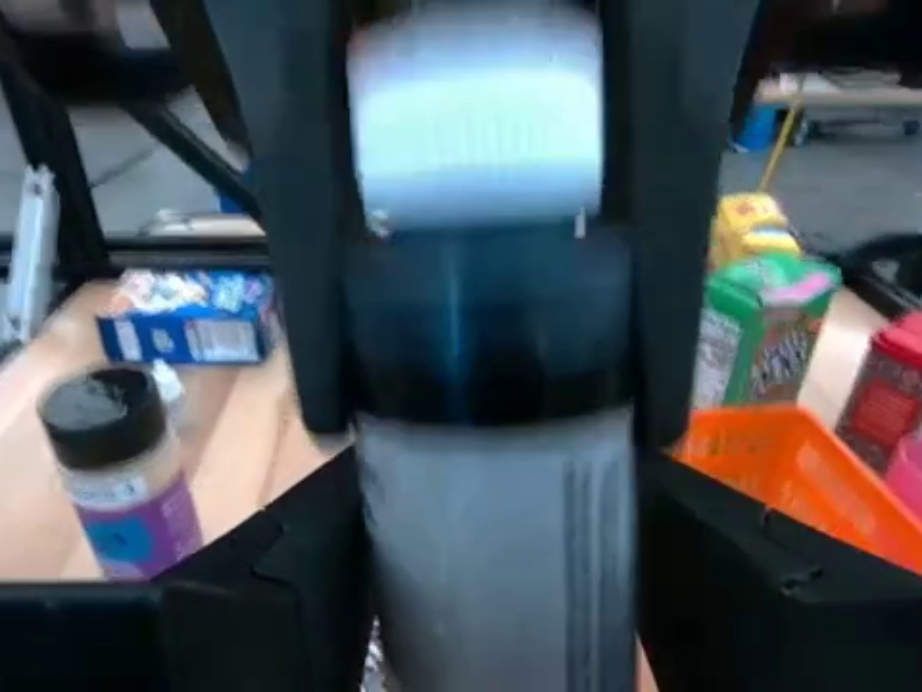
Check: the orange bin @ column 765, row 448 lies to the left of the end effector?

no

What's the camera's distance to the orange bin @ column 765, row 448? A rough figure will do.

approx. 34 cm

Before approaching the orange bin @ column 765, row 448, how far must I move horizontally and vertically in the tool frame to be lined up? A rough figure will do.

17 cm to the right / 11 cm down

